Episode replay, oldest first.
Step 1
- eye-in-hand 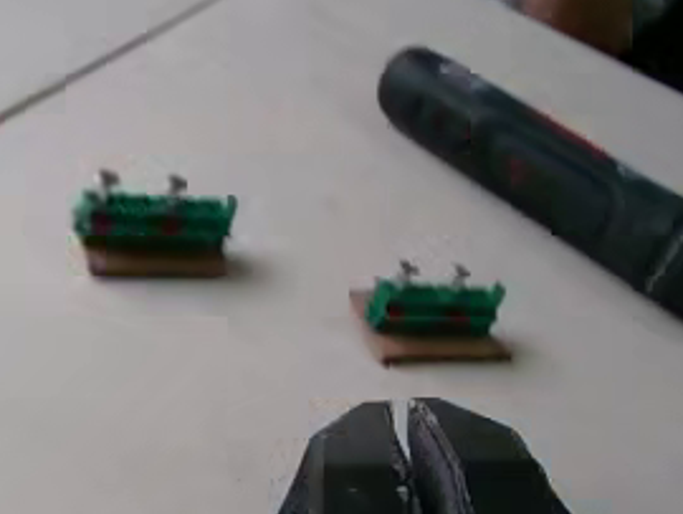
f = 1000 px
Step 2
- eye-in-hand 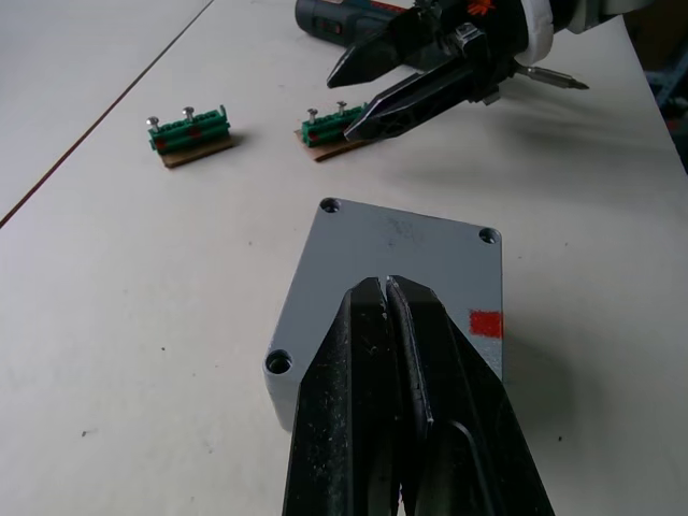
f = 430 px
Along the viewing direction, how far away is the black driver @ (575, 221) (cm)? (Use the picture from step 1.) 38.9
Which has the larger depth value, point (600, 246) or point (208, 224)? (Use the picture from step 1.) point (600, 246)
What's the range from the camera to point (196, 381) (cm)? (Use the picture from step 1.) 26.8
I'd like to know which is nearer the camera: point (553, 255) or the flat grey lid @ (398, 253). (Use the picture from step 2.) flat grey lid @ (398, 253)
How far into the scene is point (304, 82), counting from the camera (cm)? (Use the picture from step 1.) 43.8
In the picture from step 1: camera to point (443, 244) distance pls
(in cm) 37.2
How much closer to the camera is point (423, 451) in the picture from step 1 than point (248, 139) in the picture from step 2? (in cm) 19.0
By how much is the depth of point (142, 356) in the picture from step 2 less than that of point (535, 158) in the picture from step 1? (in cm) 20.8
